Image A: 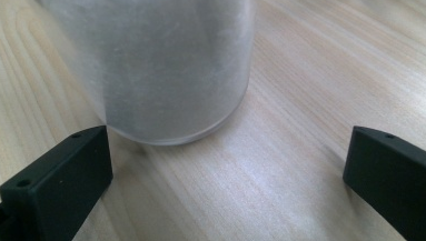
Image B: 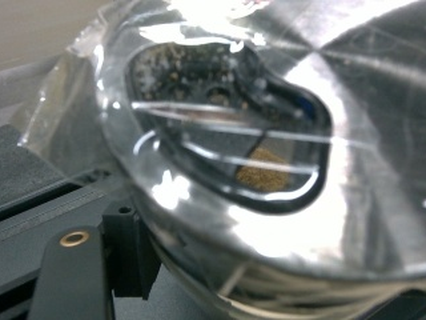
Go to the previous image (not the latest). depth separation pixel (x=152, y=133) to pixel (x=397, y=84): 0.033 meters.
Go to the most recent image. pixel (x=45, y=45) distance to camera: 1.554 meters.
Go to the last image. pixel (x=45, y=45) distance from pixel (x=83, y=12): 0.261 meters.
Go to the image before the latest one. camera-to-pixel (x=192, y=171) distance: 0.087 meters.
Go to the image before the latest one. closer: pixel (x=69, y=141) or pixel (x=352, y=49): Pixel (x=69, y=141).
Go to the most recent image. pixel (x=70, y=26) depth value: 1.536 meters.
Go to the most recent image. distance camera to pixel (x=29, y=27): 1.470 meters.
